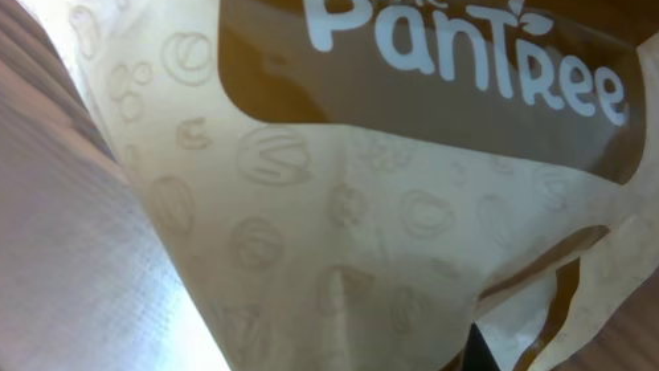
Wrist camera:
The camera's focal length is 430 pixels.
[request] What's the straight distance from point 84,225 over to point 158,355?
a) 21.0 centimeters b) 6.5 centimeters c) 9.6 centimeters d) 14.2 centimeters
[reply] b
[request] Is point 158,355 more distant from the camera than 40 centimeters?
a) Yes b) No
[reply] b
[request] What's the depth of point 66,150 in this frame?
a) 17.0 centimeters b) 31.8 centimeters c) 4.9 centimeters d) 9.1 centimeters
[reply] a
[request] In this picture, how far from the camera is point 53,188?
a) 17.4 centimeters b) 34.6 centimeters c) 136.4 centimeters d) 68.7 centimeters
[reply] a
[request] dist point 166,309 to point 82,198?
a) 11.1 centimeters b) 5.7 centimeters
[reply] b
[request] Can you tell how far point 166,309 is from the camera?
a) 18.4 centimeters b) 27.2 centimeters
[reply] a
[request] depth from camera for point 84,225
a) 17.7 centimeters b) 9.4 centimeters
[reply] a
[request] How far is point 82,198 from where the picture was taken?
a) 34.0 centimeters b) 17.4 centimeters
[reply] b
